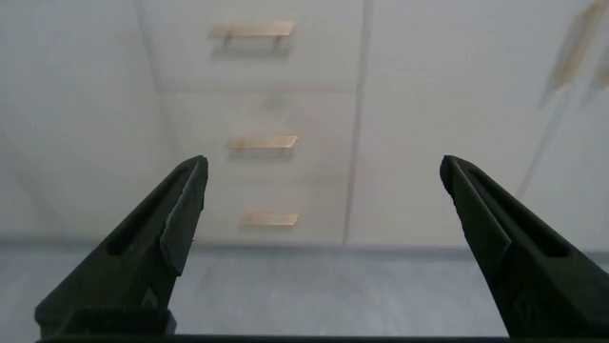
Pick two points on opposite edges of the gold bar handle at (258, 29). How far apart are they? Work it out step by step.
Actual size ≈ 15.5 cm
Edges: (210, 30), (293, 29)
Size in the image = √((293 − 210)² + (30 − 29)²) = 83 px
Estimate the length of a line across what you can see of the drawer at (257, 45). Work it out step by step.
Actual size ≈ 40.1 cm
Edges: (150, 45), (359, 45)
Size in the image = 359 − 150 = 209 px
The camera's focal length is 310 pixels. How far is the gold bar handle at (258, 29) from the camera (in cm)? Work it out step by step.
Distance = focal length × actual size ÷ size in the image = 310 × 15.5 ÷ 83 = 57.9 cm
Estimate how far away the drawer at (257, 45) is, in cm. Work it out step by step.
Distance = focal length × actual size ÷ size in the image = 310 × 40.1 ÷ 209 = 59.5 cm
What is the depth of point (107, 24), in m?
0.580
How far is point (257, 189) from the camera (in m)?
0.817
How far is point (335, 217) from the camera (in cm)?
87.3
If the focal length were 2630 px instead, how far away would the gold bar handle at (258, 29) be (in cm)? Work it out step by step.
Distance = focal length × actual size ÷ size in the image = 2630 × 15.5 ÷ 83 = 491.1 cm
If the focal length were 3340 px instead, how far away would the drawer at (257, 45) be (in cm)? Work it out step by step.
Distance = focal length × actual size ÷ size in the image = 3340 × 40.1 ÷ 209 = 640.8 cm
